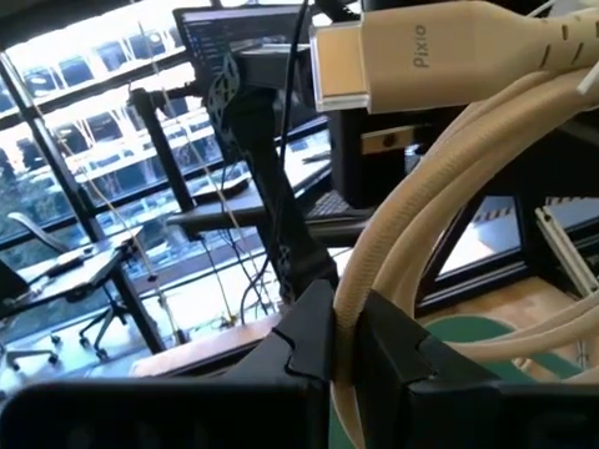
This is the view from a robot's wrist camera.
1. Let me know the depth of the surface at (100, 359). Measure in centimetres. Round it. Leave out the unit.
286
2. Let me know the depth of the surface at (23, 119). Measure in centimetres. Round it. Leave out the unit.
307
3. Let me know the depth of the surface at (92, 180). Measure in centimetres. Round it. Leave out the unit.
333
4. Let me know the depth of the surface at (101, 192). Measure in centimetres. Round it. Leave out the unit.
337
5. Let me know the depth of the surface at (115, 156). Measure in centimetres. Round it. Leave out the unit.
331
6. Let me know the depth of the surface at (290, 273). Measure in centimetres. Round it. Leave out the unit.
58
